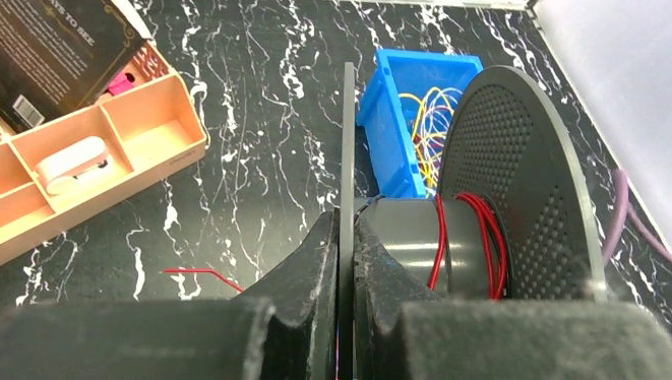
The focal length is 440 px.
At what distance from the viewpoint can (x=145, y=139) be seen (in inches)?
20.29

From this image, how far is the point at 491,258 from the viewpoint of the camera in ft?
0.522

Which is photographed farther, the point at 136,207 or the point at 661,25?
the point at 661,25

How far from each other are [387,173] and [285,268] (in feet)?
1.466

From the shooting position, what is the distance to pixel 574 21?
0.832 metres

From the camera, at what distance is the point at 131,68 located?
0.541 meters

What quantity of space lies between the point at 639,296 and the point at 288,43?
24.99 inches

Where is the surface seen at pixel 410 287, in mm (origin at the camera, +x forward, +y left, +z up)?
(88, -15, -19)

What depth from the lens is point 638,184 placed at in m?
0.752

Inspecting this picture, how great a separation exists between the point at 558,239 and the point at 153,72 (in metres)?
0.497

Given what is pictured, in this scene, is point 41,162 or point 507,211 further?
point 41,162

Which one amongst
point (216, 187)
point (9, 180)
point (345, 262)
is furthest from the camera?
point (216, 187)

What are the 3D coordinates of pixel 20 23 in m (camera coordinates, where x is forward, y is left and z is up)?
(0.394, 0.282, 0.149)

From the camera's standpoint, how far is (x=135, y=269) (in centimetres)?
45.5

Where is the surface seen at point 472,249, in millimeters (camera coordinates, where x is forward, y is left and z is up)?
(163, -51, -22)

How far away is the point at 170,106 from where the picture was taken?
1.654ft

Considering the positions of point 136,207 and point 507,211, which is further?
point 136,207

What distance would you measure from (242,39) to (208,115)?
0.145 meters

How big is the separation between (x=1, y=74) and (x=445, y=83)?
508 millimetres

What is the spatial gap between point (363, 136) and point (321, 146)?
64mm

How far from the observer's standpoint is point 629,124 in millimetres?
755

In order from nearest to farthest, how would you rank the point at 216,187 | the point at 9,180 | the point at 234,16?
the point at 9,180 → the point at 216,187 → the point at 234,16

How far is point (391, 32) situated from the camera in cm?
72.9
